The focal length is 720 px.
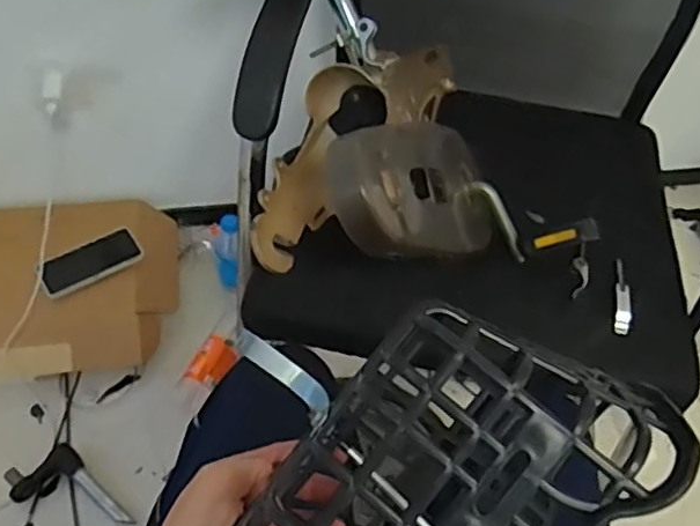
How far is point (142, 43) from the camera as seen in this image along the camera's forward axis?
110.2 centimetres

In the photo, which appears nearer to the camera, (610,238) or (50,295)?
(610,238)

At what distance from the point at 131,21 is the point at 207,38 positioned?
0.125 meters

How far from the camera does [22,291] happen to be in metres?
1.182

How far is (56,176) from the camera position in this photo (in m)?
1.200

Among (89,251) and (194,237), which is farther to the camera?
(194,237)

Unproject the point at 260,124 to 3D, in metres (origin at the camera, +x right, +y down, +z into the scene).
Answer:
(-0.086, -0.134, 0.694)

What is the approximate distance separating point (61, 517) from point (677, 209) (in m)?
1.320

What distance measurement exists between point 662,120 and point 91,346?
1218 mm

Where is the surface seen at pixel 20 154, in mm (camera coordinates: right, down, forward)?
(-529, -174, 1154)

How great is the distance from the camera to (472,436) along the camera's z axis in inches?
11.66

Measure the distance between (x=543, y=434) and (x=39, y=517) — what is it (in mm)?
964

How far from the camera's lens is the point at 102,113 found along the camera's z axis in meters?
1.149

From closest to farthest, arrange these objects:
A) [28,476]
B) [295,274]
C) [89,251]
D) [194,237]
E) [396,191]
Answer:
[396,191] → [295,274] → [28,476] → [89,251] → [194,237]

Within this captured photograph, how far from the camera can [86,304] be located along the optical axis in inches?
45.46

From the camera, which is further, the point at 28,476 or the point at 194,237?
the point at 194,237

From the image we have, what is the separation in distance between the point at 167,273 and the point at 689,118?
1095 mm

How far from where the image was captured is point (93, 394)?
3.804 ft

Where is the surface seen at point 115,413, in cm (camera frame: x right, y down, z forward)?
(-38.0, 24.3, 116.2)

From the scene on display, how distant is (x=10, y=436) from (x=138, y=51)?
0.619m

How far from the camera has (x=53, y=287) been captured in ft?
3.742

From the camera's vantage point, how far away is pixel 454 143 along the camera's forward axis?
765 millimetres

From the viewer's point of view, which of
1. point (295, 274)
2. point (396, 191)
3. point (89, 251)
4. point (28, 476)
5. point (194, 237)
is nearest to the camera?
point (396, 191)
